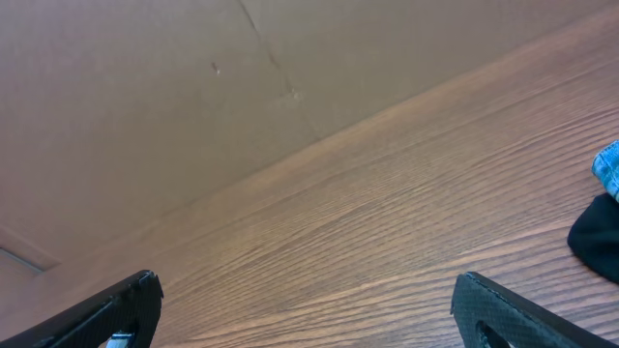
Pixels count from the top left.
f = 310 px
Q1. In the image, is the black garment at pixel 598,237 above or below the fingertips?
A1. above

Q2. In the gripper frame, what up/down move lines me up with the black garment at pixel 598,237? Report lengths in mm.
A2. 60 millimetres down

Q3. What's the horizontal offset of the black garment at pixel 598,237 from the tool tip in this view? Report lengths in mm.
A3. 203 millimetres to the right

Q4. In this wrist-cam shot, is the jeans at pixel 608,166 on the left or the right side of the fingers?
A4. right

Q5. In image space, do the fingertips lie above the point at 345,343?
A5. yes

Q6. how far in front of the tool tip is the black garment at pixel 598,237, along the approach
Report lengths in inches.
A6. 4 inches

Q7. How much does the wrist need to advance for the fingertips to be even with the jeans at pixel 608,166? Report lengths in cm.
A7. 14 centimetres

